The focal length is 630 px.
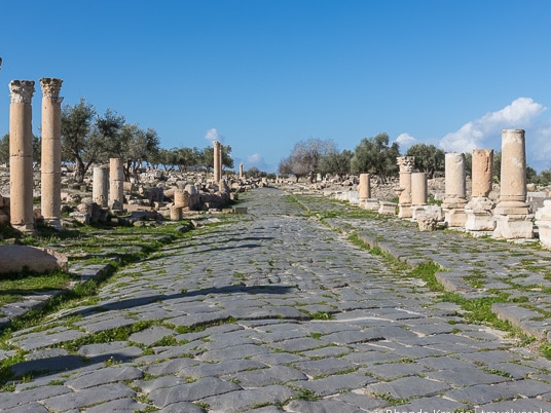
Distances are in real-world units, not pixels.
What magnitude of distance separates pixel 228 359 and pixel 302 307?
2532 millimetres

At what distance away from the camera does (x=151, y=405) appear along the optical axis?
14.3 ft

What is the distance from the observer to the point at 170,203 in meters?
31.0

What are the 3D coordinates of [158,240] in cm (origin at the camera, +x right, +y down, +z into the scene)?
(-313, 92, 1689)

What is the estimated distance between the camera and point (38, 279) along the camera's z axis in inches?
386

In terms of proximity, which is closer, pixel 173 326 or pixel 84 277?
pixel 173 326

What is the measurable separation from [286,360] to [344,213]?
942 inches

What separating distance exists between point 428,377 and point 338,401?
0.89 metres

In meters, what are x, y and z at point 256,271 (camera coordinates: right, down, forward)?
(-0.33, 1.13, 11.00)

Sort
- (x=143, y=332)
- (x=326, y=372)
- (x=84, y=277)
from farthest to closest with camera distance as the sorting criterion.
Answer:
(x=84, y=277) > (x=143, y=332) > (x=326, y=372)

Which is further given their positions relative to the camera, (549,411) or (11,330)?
(11,330)

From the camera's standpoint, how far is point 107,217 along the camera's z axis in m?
21.6

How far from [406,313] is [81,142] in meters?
36.4

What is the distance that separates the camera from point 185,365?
525 cm

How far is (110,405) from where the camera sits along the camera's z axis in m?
4.40

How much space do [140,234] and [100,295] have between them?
356 inches

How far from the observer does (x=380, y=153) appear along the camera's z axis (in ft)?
237

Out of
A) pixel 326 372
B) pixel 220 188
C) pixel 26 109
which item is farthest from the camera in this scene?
pixel 220 188

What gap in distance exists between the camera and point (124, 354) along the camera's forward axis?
5764mm

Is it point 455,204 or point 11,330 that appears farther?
point 455,204

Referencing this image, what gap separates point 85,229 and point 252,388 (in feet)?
49.4

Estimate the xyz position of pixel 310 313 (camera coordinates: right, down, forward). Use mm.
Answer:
(413, 1258, 7472)

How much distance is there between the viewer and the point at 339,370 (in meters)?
5.11
